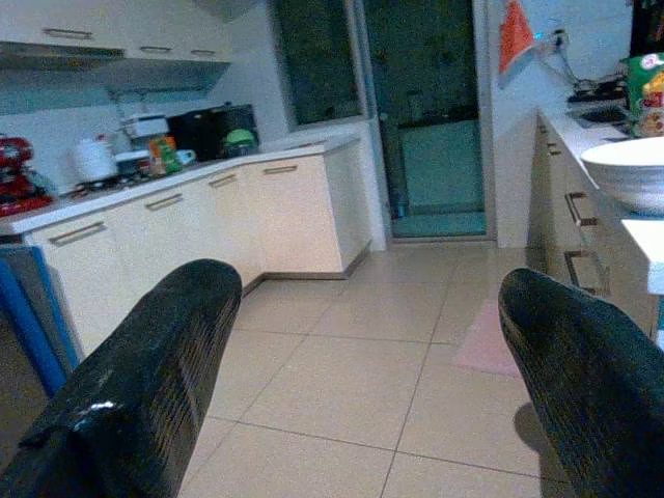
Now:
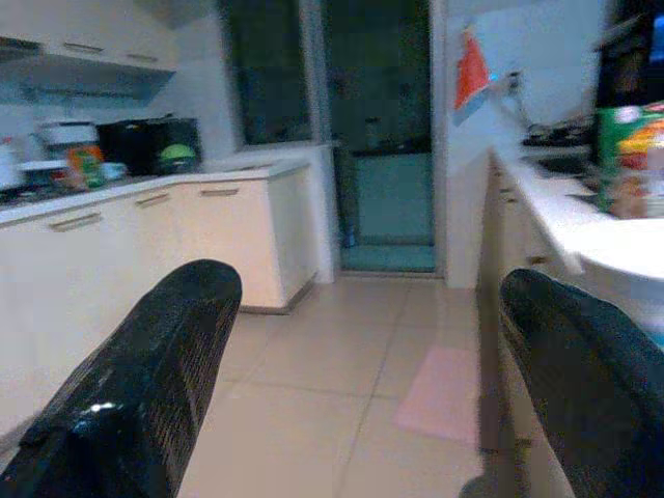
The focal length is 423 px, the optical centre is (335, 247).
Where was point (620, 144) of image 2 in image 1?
[644, 87]
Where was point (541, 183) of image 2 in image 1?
[582, 133]
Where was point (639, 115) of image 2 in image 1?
[659, 61]
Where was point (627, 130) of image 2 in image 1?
[650, 74]
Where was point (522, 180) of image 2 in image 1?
[565, 133]
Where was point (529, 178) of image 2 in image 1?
[572, 131]
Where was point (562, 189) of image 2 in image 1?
[600, 135]
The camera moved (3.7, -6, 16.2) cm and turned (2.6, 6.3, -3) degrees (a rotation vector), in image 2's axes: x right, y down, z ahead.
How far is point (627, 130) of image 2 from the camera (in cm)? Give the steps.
Match in image 1: (650, 74)
Lens distortion: small
Corrected for the turn = (650, 74) rotated by (-2.6, -6.3, 3) degrees = (586, 121)
Shift in x = 586 - 627 = -41 px
Pixels from centre = 586 - 335 = 251 px
Depth = (focal length × move right - pixels from centre × move ahead) / shift = (423 × 3.7 - 251 × 16.2) / (-41) = (1565.1 - 4066.2) / (-41) = -2501.1 / (-41) = 61.0 cm
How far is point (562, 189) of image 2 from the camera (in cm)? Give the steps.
Match in image 1: (600, 135)
Lens distortion: small
Corrected for the turn = (600, 135) rotated by (-2.6, -6.3, 3) degrees = (542, 173)
Shift in x = 542 - 562 = -20 px
Pixels from centre = 542 - 335 = 207 px
Depth = (focal length × move right - pixels from centre × move ahead) / shift = (423 × 3.7 - 207 × 16.2) / (-20) = (1565.1 - 3353.4) / (-20) = -1788.3 / (-20) = 89.4 cm
